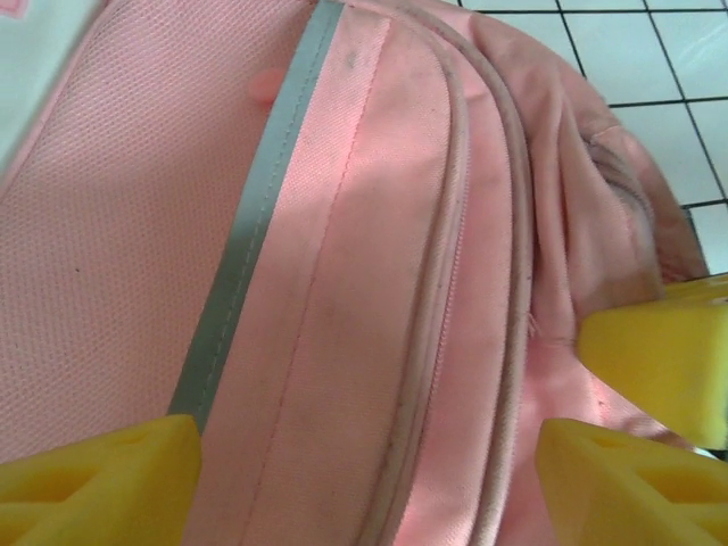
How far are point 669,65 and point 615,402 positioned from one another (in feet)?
1.414

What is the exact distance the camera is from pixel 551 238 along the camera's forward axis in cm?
13.6

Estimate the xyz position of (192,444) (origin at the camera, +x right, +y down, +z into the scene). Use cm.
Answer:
(-3.5, 3.4, 9.2)

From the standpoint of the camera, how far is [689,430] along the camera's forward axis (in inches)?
3.91

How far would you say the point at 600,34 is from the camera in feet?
1.348

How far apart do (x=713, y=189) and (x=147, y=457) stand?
0.479 metres

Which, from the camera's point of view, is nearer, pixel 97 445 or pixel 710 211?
pixel 97 445

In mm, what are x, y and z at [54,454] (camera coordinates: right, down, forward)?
(-51, 29, 73)

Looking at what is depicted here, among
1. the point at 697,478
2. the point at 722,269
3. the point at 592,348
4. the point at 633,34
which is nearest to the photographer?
the point at 697,478

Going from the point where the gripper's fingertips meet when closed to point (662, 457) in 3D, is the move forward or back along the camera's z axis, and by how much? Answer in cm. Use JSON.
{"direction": "back", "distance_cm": 2.0}

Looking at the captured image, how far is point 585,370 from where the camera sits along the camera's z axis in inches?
5.31

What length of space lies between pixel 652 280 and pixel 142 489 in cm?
13.7

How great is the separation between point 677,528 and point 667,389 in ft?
0.190

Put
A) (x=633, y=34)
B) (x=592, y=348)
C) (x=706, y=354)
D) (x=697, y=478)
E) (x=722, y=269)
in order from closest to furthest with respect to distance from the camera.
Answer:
(x=697, y=478) < (x=706, y=354) < (x=592, y=348) < (x=722, y=269) < (x=633, y=34)

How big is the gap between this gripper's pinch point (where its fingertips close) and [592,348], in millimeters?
71

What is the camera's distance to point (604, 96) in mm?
392

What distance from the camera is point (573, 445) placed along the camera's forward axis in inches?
3.16

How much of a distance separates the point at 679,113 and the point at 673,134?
0.026 m

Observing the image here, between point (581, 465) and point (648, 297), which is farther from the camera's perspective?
point (648, 297)

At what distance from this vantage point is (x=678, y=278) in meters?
0.150

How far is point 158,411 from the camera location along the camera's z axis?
0.406 ft

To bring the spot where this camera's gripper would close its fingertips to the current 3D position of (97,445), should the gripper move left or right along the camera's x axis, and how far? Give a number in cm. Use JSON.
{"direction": "left", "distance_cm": 4.7}

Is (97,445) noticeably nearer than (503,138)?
Yes

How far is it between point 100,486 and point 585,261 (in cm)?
13.0

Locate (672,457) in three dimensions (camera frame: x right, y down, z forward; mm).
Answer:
(51, 30, 73)

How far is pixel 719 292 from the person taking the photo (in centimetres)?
11.0

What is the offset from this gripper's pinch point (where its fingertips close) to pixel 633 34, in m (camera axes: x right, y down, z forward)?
(0.254, -0.261, 0.326)
